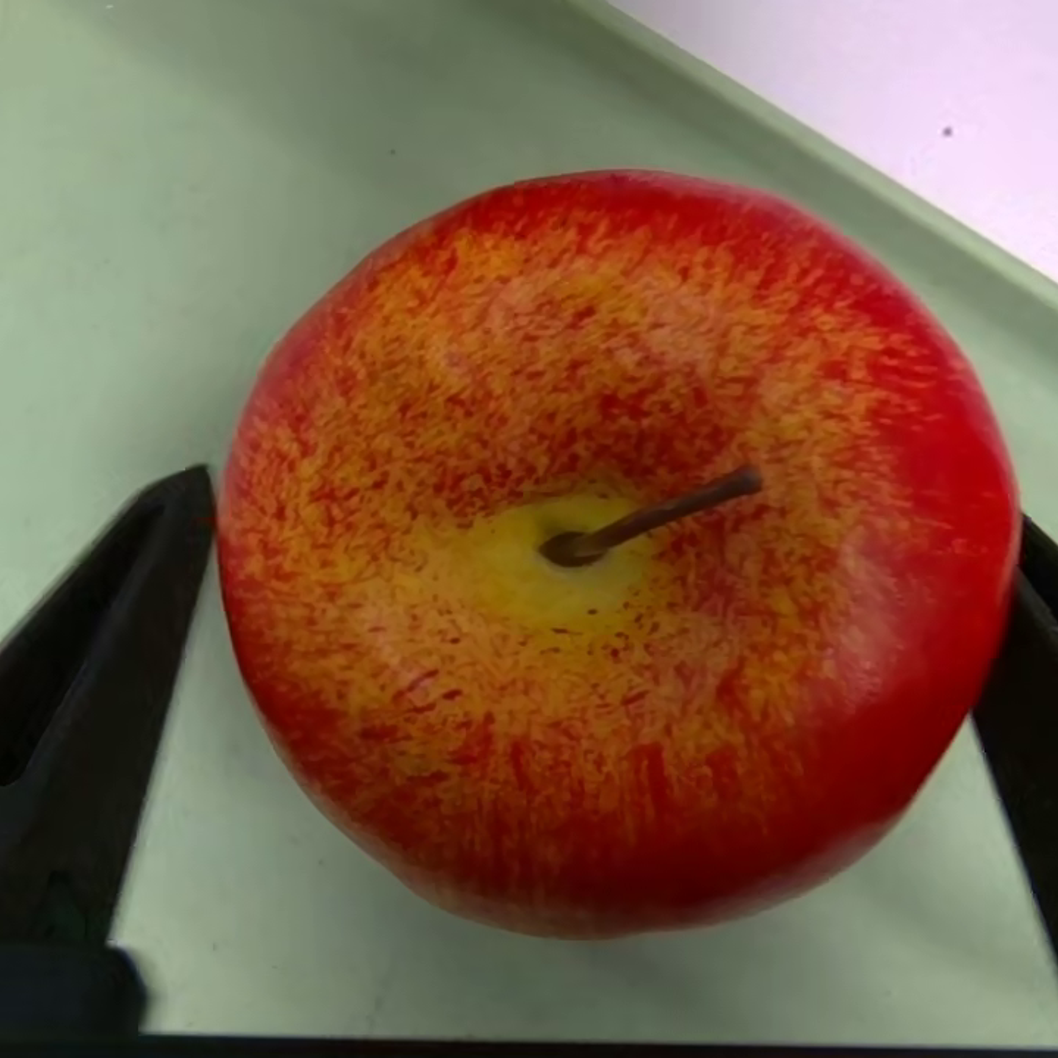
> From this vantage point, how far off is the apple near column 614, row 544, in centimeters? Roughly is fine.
Looks like 8 cm.
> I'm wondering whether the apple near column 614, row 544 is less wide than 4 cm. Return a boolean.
false
